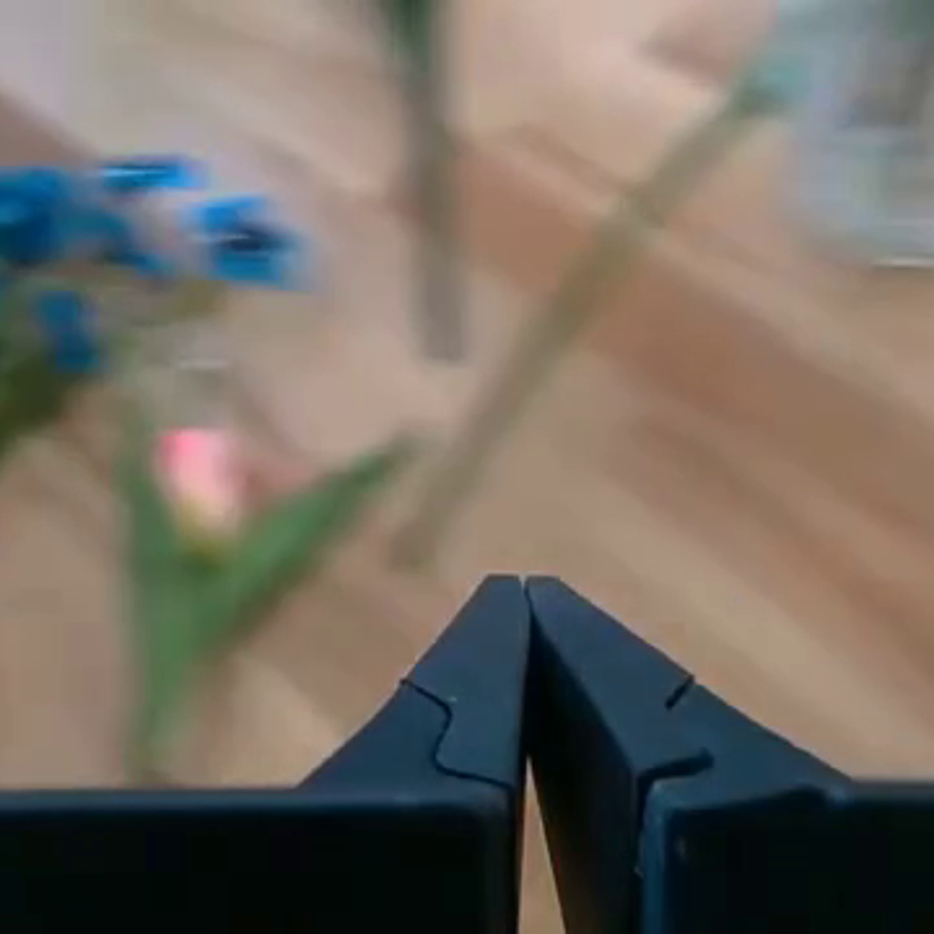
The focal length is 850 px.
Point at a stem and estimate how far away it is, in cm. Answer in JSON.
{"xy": [704, 143], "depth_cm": 26.1}
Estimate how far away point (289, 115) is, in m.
0.31
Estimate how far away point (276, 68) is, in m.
0.32
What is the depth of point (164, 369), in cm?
28.8
